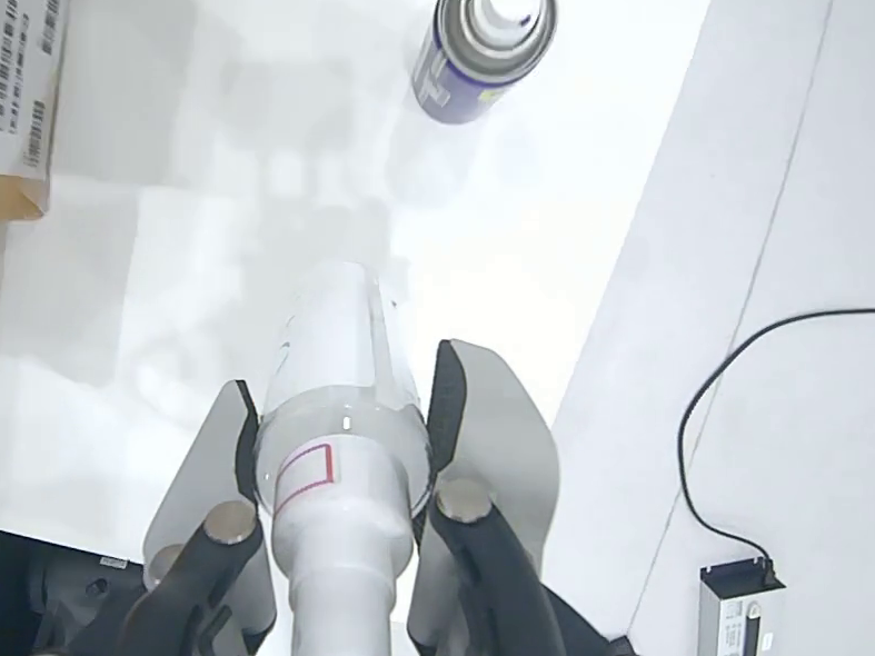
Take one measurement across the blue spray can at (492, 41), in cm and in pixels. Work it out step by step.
True size ≈ 4.4 cm
Endpoints: (431, 21), (541, 58)
Apparent size = sqrt((541 - 431)^2 + (58 - 21)^2) = 116 px
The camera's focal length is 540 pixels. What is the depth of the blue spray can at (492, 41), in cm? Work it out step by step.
Distance = focal length * true size / apparent size = 540 * 4.4 / 116 = 20.5 cm
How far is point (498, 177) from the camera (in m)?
0.30
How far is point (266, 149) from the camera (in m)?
0.30
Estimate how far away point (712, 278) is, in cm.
90.4
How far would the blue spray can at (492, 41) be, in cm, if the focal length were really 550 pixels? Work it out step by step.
Distance = focal length * true size / apparent size = 550 * 4.4 / 116 = 20.9 cm
